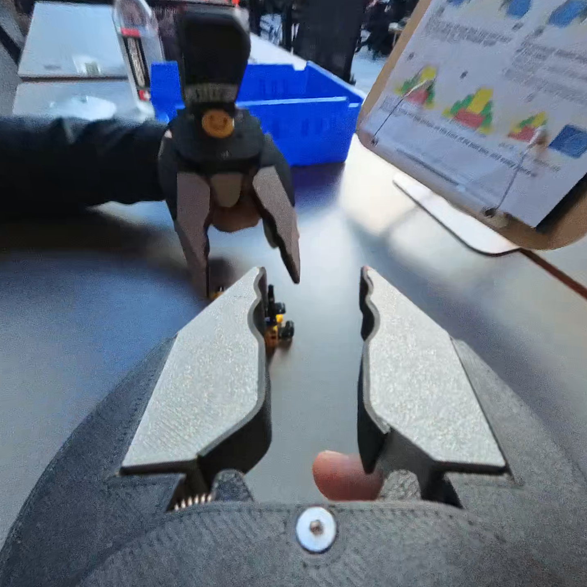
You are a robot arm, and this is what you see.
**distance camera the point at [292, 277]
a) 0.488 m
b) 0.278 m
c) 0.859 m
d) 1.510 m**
b

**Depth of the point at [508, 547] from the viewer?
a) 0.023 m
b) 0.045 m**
b

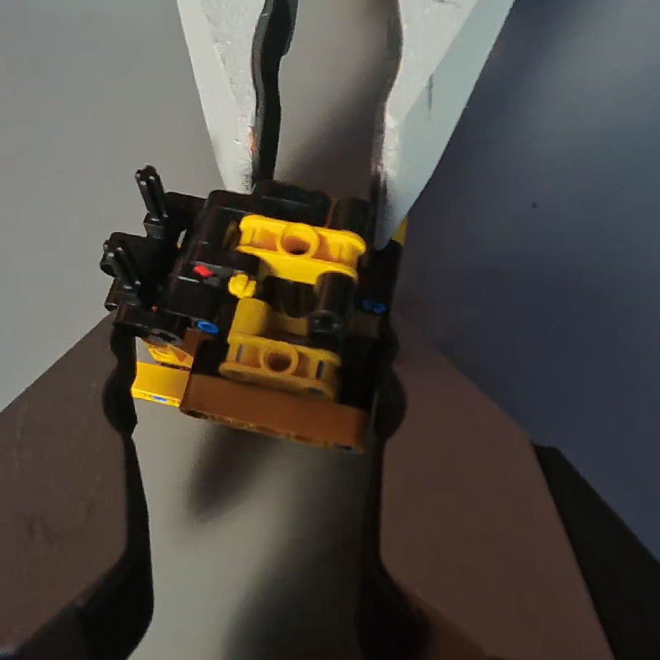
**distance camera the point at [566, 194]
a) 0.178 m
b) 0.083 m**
a

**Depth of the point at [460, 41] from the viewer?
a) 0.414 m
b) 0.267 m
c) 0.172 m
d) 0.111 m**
d

